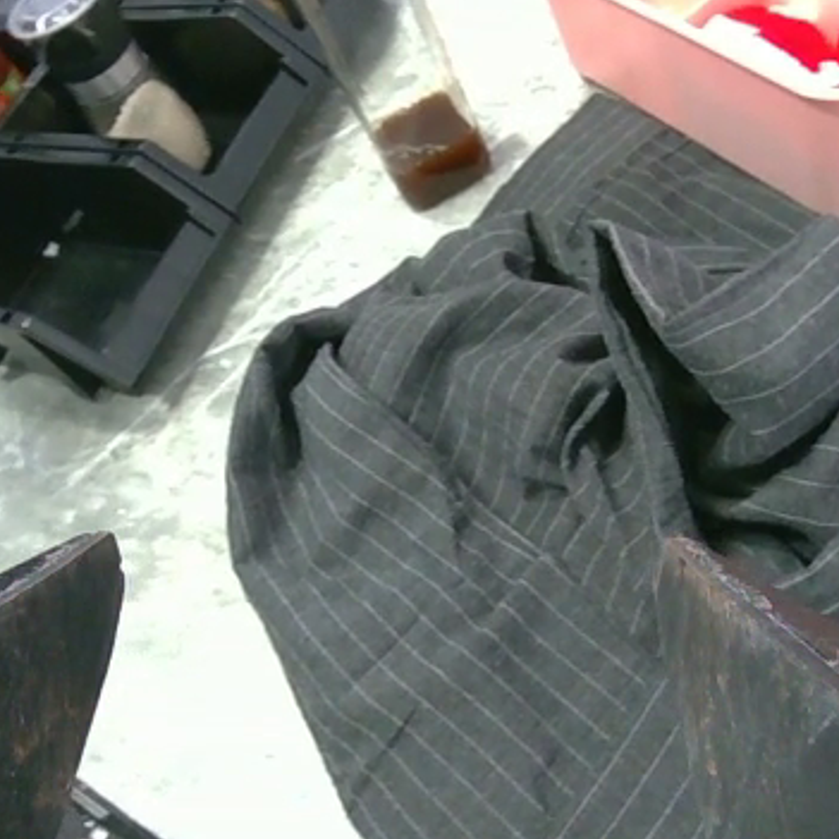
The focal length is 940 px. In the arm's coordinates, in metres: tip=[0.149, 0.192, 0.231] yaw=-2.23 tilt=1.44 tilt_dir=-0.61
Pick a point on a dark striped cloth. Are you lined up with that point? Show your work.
Dark striped cloth: pixel (749, 383)
Where the gripper would land if it went straight down: (637, 803)
Error right in the image ≈ 0.061 m
Error up in the image ≈ 0.095 m
Image right, in the arm's axes = (cos(yaw), sin(yaw)) = (cos(-2.23), sin(-2.23)) = (-0.612, -0.790)
Image up, in the arm's axes = (-sin(yaw), cos(yaw)) = (0.790, -0.612)
Move = error right × image right + error up × image up = 0.061 × (-0.612, -0.790) + 0.095 × (0.790, -0.612) = (0.038, -0.106) m
Goal = tip + move = (0.149, 0.192) + (0.038, -0.106) = (0.187, 0.086) m
Distance to move = √(0.038² + (-0.106)²) = 0.113 m
Lined up (within 0.02 m)? 0.113 ≥ 0.02, so no
